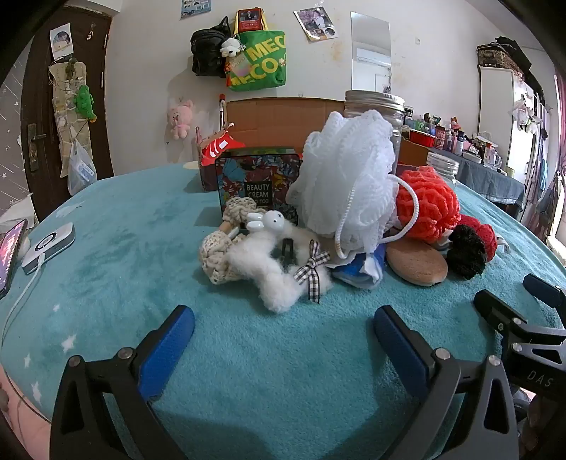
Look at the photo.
Less than 36 centimeters from the camera: is that where the teal blanket located at (x=142, y=226) is? It may not be in the frame, in which case answer "N/A".
Answer:
Yes
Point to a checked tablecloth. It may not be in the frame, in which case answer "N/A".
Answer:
N/A
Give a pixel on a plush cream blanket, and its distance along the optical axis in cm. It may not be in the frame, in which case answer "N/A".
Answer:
N/A
distance camera the floral tin
(in cm)
It may not be in the frame, in which case answer "N/A".
Answer:
16.9 centimeters
